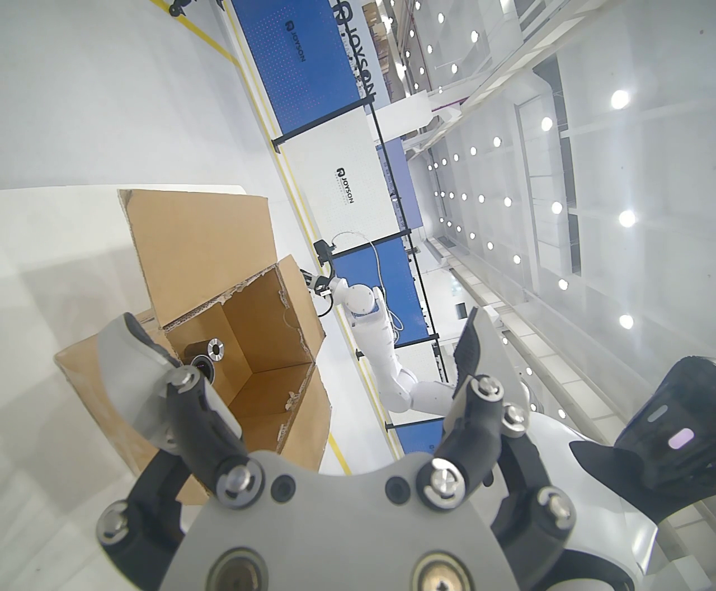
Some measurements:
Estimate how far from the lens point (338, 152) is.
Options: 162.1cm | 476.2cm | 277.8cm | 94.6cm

277.8cm

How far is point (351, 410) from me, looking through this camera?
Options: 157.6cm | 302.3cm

302.3cm

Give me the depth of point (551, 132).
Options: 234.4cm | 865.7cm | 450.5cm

450.5cm

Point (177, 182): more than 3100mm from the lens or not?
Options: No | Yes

No

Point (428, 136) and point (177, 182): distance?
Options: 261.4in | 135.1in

261.4in

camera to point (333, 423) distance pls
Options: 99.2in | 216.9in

99.2in

